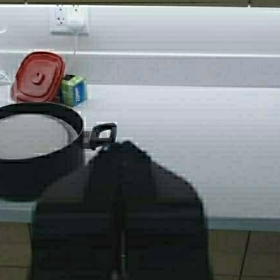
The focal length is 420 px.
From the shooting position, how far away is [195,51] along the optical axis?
3.852 ft

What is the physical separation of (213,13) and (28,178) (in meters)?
0.684

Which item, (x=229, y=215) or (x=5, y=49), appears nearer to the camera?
(x=229, y=215)

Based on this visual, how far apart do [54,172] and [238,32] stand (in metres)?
0.678

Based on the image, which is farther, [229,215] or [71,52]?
[71,52]

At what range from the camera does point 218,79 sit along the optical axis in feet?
3.934

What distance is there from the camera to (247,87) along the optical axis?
1202mm

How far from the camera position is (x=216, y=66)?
1.181m

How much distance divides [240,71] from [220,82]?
0.062 meters

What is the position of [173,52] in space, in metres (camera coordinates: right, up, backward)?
(0.092, 0.245, -1.176)

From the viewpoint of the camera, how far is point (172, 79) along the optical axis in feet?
3.948

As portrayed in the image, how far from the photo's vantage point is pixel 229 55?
116.6cm

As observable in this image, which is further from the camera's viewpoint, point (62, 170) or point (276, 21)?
point (276, 21)

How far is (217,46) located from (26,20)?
0.532 m

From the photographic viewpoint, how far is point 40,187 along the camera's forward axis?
29.50 inches

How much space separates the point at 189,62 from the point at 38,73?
41.6 cm

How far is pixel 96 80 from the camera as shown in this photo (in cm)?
120.2

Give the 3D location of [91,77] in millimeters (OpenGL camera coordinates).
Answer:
(-139, 179, -1199)

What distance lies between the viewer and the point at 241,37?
3.772 ft

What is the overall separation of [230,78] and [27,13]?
0.596 m

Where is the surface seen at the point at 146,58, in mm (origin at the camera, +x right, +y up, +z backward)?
(17, 230, -1175)
